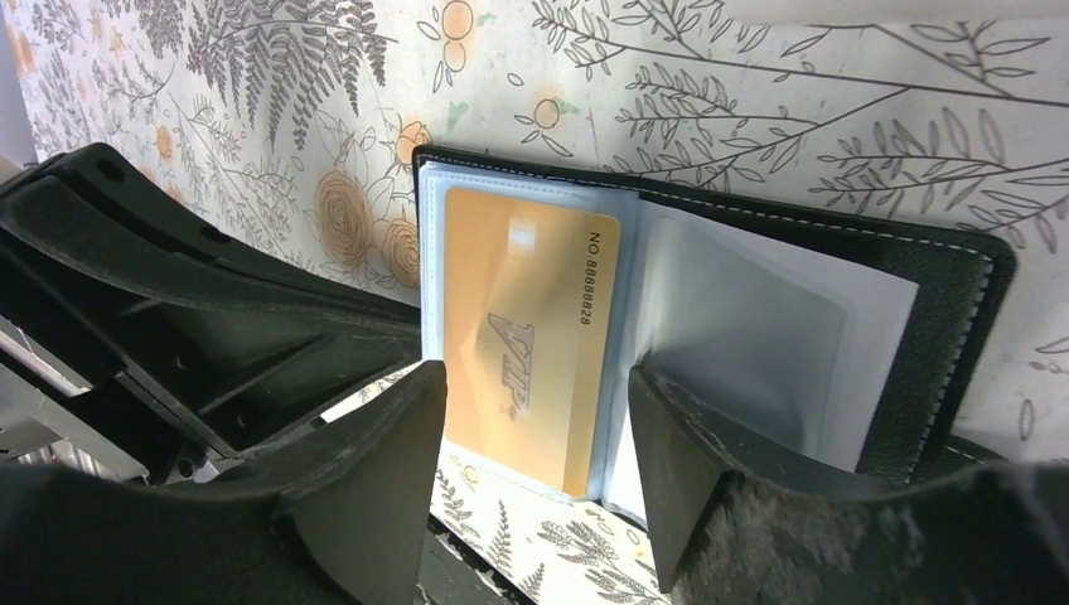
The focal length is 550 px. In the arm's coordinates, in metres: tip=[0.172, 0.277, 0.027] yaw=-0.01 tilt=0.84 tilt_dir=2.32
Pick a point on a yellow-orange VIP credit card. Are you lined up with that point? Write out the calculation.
Yellow-orange VIP credit card: pixel (532, 251)
Where the gripper would land if it went straight down: (546, 370)
Offset right in the picture: about -0.004 m
Offset up in the picture: about 0.034 m
Picture right, in the arm's axes = (cos(yaw), sin(yaw)) = (cos(-0.01), sin(-0.01)) = (1.000, -0.010)
Picture up, in the arm's axes = (-sin(yaw), cos(yaw)) = (0.010, 1.000)
Move = offset right * picture right + offset up * picture up = -0.004 * (1.000, -0.010) + 0.034 * (0.010, 1.000) = (-0.004, 0.034) m
Target = tip + move = (0.172, 0.277) + (-0.004, 0.034) = (0.168, 0.311) m
Length of the move = sqrt((-0.004)^2 + 0.034^2) = 0.034 m
Lined up (within 0.02 m)? 0.034 >= 0.02, so no
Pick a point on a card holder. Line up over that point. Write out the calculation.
Card holder: pixel (959, 265)
Where the gripper would land if it went straight down: (546, 370)
Offset right in the picture: about 0.086 m
Offset up in the picture: about 0.039 m
Picture right, in the arm's axes = (cos(yaw), sin(yaw)) = (cos(-0.01), sin(-0.01)) = (1.000, -0.010)
Picture up, in the arm's axes = (-sin(yaw), cos(yaw)) = (0.010, 1.000)
Move = offset right * picture right + offset up * picture up = 0.086 * (1.000, -0.010) + 0.039 * (0.010, 1.000) = (0.086, 0.038) m
Target = tip + move = (0.172, 0.277) + (0.086, 0.038) = (0.258, 0.315) m
Length of the move = sqrt(0.086^2 + 0.038^2) = 0.094 m
Lined up before moving (within 0.02 m)? 0.094 >= 0.02, so no
